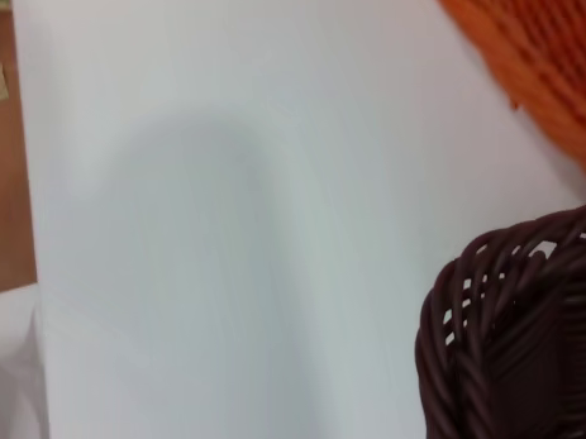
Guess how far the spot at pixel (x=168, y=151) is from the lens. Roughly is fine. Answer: I'd say 34 centimeters.
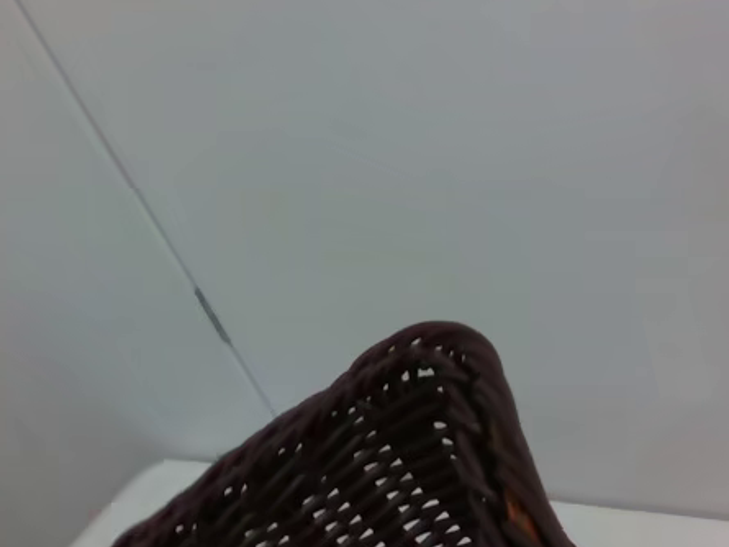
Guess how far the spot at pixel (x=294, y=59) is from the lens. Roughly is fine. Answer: I'd say 48 centimeters.
